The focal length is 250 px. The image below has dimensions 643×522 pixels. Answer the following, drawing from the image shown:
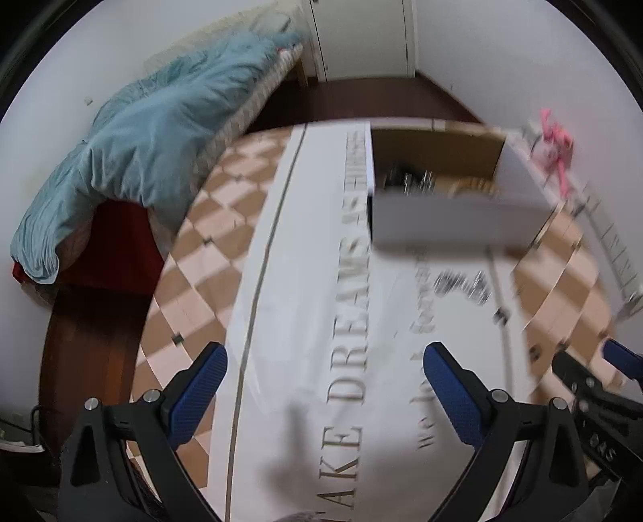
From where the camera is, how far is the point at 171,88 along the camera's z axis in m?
0.348

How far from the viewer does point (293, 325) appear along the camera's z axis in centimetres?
20.5

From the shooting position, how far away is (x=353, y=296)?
0.691 ft

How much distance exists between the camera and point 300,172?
31.4 centimetres

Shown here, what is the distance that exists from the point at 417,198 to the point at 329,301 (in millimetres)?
111

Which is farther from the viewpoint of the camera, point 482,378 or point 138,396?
point 138,396

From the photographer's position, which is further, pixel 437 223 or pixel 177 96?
pixel 177 96

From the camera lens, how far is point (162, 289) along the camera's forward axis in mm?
249

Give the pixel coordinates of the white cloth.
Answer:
(305, 281)

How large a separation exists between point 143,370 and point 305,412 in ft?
0.603

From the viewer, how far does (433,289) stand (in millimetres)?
201

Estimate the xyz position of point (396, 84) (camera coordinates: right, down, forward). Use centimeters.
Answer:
(63.0, -161.1, 158.6)

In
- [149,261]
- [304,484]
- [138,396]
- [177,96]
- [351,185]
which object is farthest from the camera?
[149,261]

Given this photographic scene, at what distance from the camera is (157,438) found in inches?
1.72

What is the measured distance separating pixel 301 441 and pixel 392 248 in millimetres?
187

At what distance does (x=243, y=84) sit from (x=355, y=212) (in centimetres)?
58.4

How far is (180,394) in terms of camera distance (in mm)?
66

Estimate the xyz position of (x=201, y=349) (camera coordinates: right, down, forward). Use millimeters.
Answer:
(-115, 72, 205)
